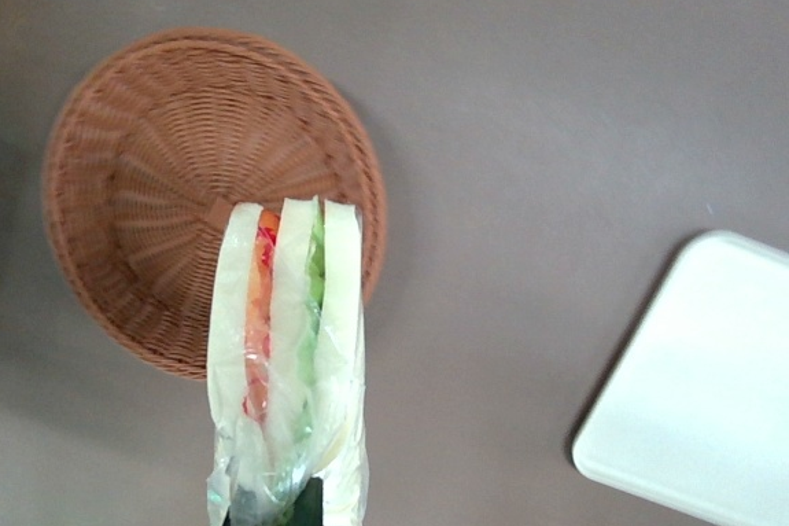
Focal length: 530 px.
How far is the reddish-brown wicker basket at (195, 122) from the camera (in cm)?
45.9
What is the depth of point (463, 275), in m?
0.50
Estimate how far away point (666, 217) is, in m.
0.47
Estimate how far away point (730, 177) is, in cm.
45.8
